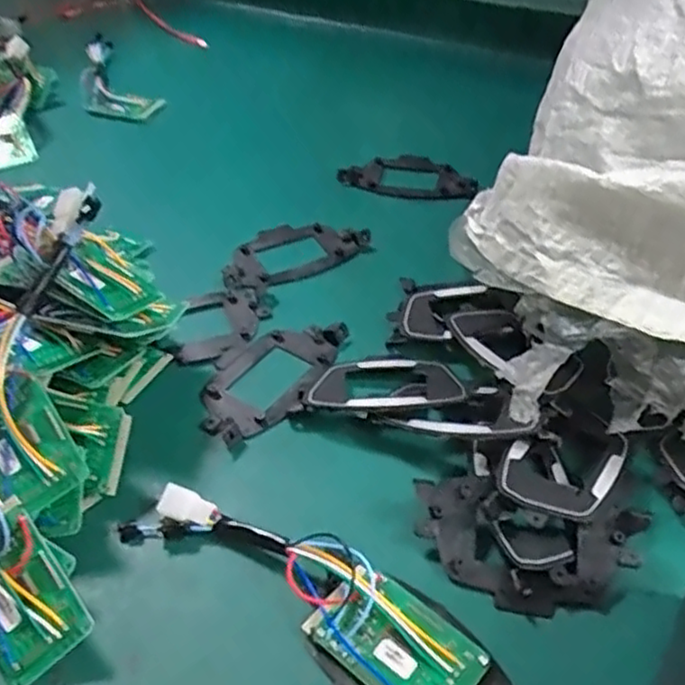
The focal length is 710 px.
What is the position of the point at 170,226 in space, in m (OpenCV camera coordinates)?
(-0.309, -0.208, 1.275)

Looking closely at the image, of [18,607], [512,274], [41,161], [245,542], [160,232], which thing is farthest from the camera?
[160,232]

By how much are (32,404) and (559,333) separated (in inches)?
12.20

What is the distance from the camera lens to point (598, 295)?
1.373ft

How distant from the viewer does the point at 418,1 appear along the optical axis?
5.261 feet

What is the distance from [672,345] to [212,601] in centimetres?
28.7

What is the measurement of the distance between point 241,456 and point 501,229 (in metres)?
0.23

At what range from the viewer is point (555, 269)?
438 millimetres

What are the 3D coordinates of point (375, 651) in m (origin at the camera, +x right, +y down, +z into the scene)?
(0.016, 0.150, 0.343)

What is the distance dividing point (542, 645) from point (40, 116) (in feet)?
2.46

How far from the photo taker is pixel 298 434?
45.6 cm

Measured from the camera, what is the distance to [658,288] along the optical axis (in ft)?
1.36

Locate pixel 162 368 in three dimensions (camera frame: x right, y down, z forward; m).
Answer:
(-0.124, 0.018, 0.488)

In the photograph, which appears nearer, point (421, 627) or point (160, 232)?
point (421, 627)

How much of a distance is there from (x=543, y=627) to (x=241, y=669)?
154 mm

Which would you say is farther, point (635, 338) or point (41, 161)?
point (41, 161)

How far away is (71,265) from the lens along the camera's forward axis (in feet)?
1.39

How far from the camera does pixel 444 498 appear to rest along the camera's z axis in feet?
1.30

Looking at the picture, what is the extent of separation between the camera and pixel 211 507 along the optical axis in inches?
15.73

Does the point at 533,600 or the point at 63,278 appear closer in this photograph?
the point at 533,600

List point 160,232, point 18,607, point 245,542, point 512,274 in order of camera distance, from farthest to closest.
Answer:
point 160,232 → point 512,274 → point 245,542 → point 18,607

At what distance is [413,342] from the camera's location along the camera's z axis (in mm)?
507

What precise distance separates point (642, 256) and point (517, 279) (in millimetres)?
80
